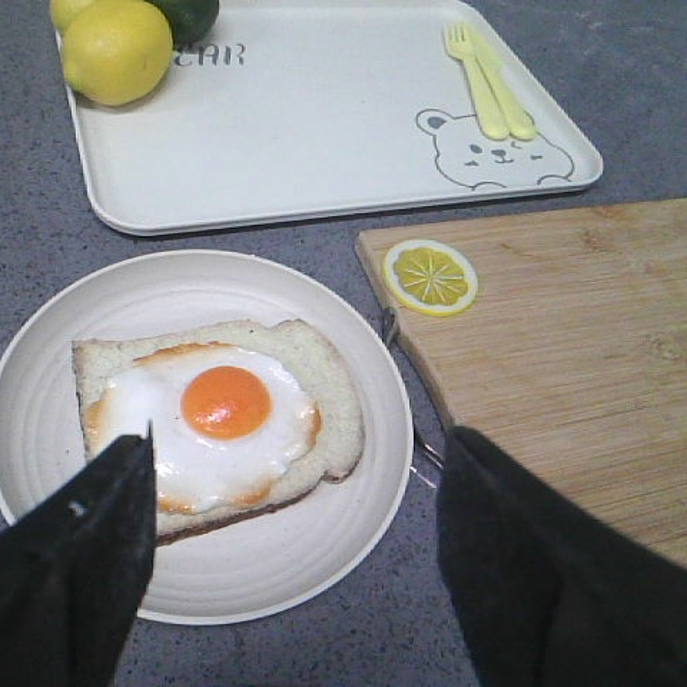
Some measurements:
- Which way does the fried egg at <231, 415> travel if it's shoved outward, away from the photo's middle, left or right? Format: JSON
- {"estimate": "left"}
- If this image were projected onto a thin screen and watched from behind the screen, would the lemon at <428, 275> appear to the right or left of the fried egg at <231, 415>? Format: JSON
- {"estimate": "left"}
